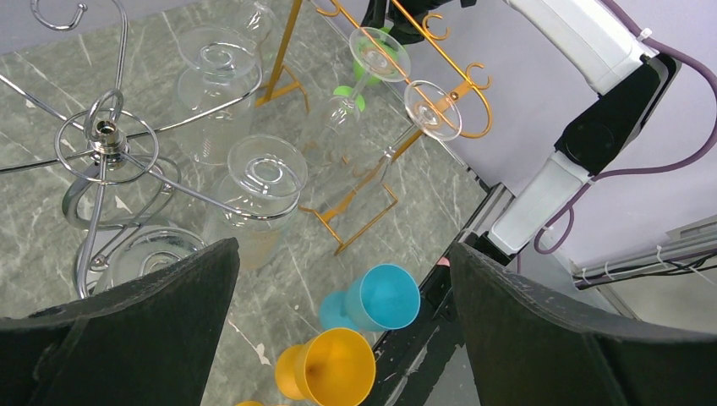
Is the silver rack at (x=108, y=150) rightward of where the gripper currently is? No
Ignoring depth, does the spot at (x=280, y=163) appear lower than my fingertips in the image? No
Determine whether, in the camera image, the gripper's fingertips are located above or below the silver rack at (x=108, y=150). Below
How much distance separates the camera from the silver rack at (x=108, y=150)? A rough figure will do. Approximately 231 millimeters
